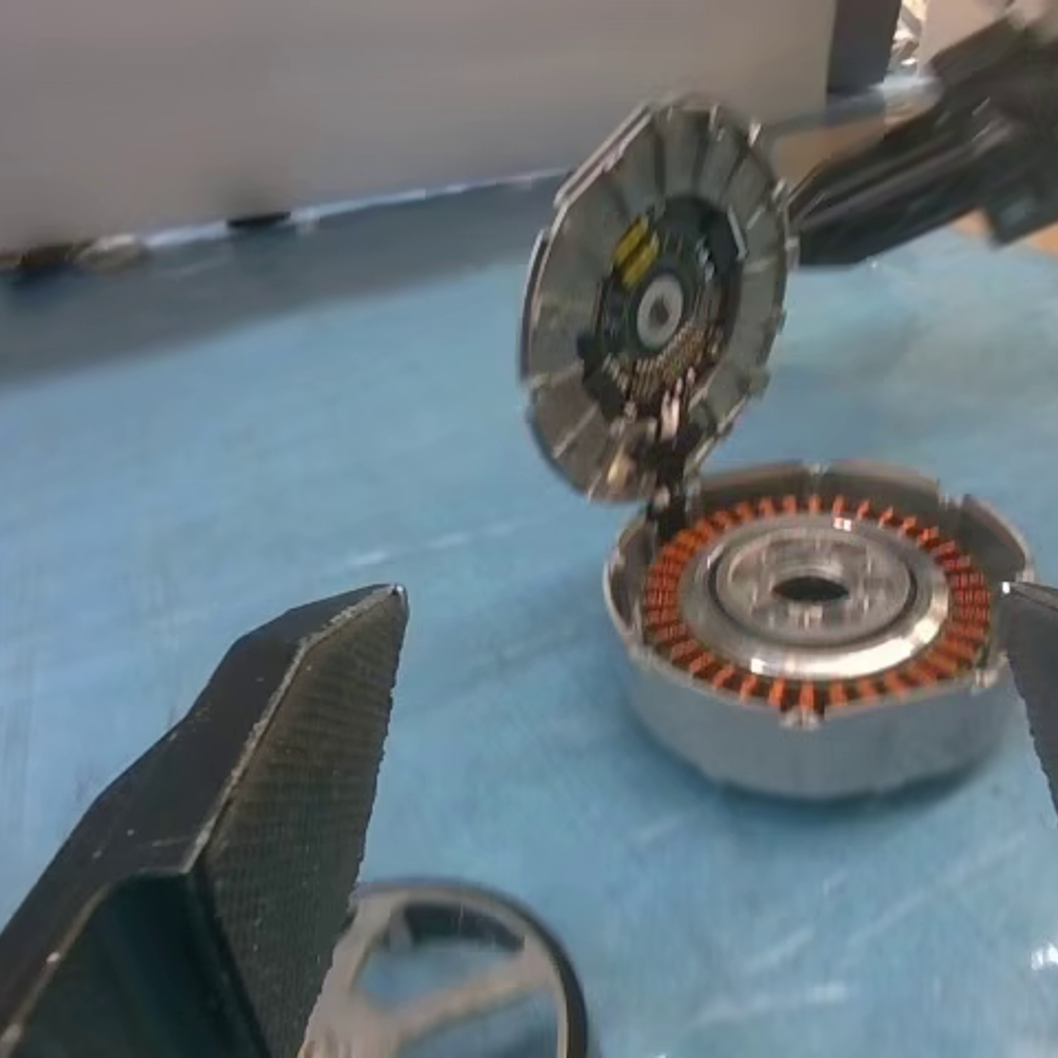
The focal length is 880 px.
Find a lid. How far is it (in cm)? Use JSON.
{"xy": [662, 258], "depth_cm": 20.2}
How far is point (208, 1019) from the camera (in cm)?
6.4
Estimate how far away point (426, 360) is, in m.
0.398
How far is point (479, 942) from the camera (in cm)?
15.9
